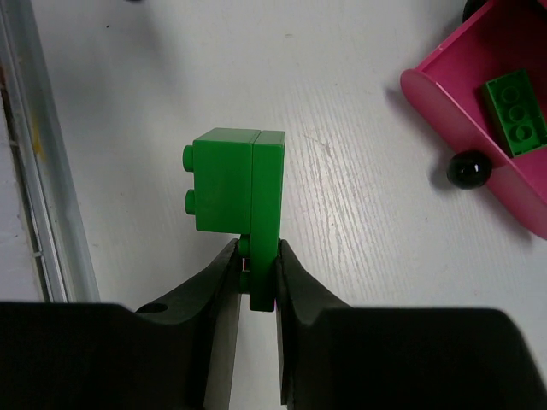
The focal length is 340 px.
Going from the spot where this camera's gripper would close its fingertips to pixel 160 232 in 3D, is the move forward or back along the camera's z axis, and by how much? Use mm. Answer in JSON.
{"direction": "forward", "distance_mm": 121}

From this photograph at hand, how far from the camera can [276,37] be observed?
0.923ft

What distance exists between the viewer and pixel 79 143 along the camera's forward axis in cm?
27.2

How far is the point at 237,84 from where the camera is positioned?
278 millimetres

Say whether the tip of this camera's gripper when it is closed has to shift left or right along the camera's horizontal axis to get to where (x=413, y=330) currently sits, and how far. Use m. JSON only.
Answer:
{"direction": "right", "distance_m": 0.020}

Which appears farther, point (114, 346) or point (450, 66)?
point (450, 66)

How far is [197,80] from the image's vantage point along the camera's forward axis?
27.7 centimetres

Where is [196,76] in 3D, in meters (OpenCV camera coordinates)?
(-0.065, -0.111, 0.277)

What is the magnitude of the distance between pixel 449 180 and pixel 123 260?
0.27 meters

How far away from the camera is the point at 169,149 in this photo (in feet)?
0.90

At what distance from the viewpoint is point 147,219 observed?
0.27 metres

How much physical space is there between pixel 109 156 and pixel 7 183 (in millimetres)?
83

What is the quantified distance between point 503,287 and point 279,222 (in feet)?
0.84

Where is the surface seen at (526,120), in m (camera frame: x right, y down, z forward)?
(0.200, -0.071, 0.263)

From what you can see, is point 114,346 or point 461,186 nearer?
point 114,346

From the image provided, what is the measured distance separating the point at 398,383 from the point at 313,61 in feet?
0.95

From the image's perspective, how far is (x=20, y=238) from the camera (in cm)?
26.3

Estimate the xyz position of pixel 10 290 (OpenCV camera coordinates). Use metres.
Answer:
(-0.207, 0.063, 0.260)

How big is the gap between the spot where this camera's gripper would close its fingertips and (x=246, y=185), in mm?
47

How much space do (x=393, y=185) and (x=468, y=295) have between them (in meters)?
0.11

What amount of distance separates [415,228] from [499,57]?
0.515 ft

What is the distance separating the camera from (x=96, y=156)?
0.892 feet

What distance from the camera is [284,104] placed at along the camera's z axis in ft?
0.91

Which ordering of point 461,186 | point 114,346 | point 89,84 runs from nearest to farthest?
point 114,346, point 461,186, point 89,84

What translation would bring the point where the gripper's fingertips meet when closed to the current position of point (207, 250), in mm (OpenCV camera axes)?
(-47, 16, 122)

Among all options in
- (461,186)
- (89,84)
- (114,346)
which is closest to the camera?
(114,346)
